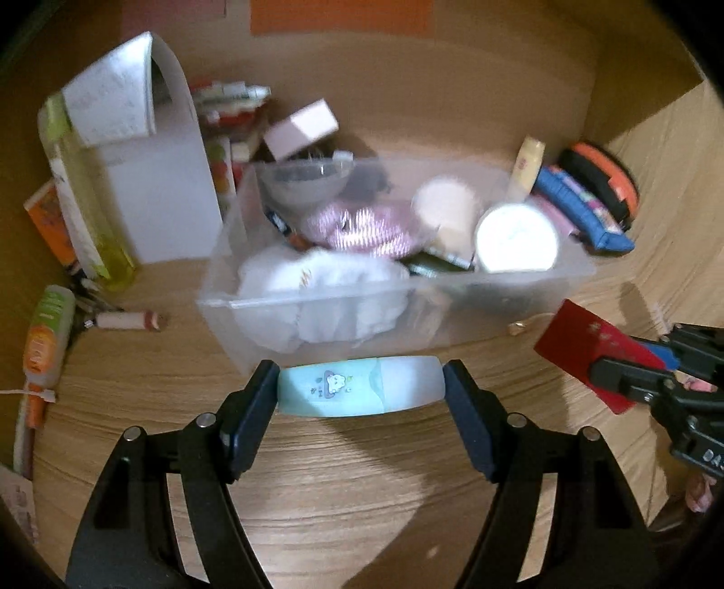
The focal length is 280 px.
How wide is the cream tube at (370, 385), so I know how far to open the claw? Report lengths in centimeters.
2.3 cm
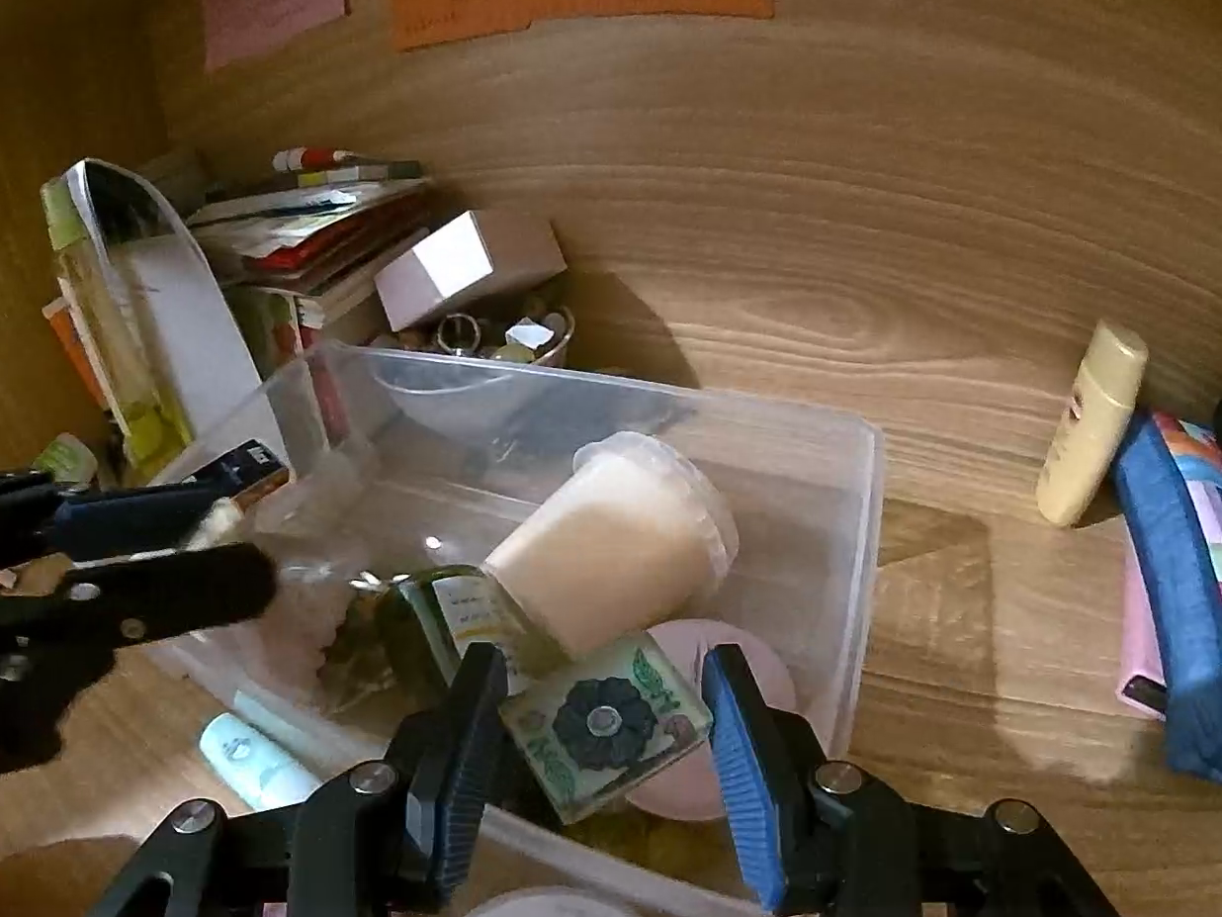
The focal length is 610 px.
How wide is the beige cup, so I know how far to open the claw? Report lengths in centimeters.
6.9 cm
